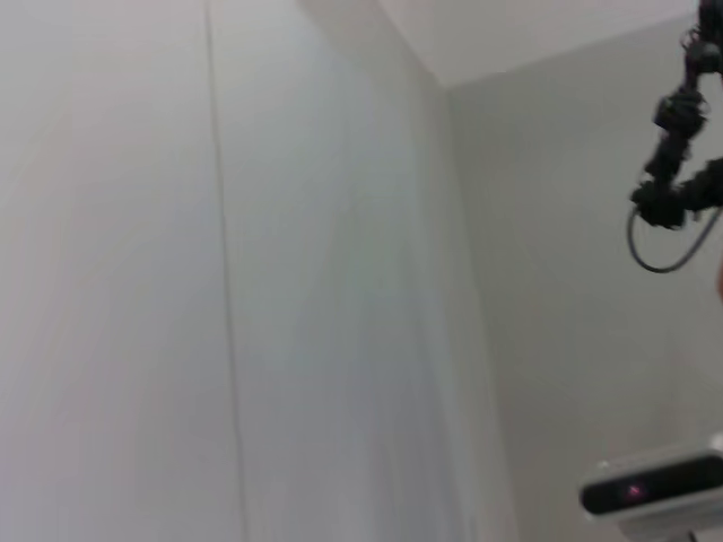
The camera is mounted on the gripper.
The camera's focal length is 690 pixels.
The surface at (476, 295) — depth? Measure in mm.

1623 mm

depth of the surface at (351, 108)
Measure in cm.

115.1 cm

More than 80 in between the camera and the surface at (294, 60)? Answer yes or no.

No

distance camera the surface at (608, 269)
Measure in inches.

60.4 in

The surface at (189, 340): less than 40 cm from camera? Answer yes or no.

No

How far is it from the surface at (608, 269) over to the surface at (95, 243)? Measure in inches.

49.1 in

